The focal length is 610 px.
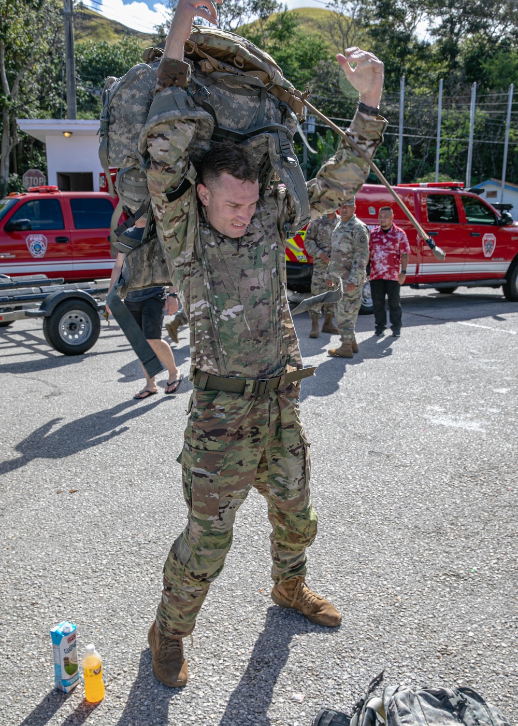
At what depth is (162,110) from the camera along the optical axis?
199 centimetres

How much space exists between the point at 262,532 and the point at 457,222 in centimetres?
1011

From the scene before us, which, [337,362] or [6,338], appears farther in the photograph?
[6,338]

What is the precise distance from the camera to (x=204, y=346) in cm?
238

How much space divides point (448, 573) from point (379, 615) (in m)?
0.56

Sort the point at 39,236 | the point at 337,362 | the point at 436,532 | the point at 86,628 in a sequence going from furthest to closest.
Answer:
the point at 39,236
the point at 337,362
the point at 436,532
the point at 86,628

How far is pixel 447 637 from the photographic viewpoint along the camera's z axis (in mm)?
2773

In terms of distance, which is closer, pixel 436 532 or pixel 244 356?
pixel 244 356

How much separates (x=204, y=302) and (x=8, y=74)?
32901 mm

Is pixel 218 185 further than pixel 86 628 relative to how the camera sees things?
No

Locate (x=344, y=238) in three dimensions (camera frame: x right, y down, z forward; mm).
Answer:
(1159, -1685, 8305)

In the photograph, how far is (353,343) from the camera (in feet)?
27.5

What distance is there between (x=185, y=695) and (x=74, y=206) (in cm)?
1033

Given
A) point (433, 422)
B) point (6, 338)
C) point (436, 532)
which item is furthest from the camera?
point (6, 338)

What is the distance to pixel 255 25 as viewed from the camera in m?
58.9

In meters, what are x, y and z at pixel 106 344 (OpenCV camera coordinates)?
(-2.23, -0.27, 8.97)

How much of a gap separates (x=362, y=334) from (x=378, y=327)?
35 cm

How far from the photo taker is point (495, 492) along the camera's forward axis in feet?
13.8

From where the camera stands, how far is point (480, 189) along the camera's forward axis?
11789mm

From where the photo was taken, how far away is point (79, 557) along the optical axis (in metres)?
3.44

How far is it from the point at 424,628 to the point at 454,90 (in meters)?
53.3

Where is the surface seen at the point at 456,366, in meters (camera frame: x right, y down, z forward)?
(2.44, 0.05, 7.59)

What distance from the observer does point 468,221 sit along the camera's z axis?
40.6ft
